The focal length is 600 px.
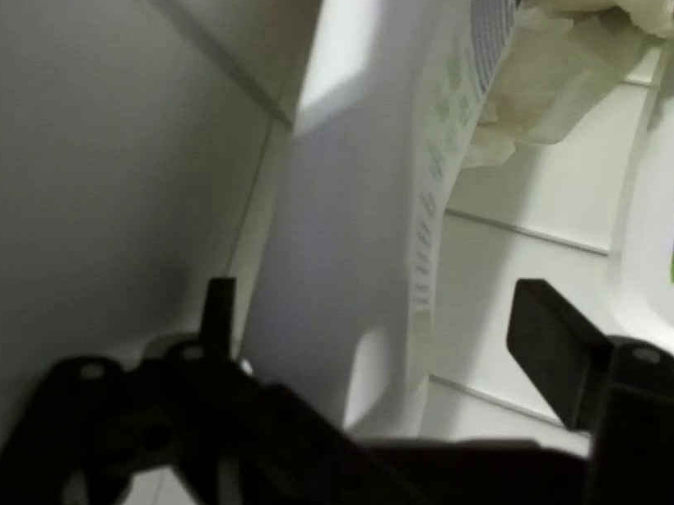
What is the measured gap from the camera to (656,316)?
20.6 cm

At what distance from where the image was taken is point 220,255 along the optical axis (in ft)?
0.49

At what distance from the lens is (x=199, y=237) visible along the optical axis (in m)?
0.14

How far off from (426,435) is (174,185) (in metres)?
0.18

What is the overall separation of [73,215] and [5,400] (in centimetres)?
3.2

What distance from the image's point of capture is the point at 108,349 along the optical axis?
11.8cm

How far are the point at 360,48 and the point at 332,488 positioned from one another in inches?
3.20

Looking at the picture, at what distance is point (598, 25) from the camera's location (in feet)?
0.76

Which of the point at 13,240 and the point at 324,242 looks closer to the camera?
the point at 13,240

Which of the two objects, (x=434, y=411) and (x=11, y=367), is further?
(x=434, y=411)

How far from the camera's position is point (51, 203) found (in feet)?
0.30

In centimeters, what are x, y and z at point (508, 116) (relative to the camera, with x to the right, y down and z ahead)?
(6.0, -4.8, 22.1)

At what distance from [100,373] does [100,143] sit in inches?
1.64

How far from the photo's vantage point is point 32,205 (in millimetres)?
88

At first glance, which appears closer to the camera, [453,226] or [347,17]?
[347,17]

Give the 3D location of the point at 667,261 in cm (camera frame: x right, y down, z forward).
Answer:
(10.4, 0.3, 20.5)

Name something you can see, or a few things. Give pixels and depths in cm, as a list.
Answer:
- tall white bottle [346,220]: 12.4 cm

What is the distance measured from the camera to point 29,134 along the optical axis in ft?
0.28
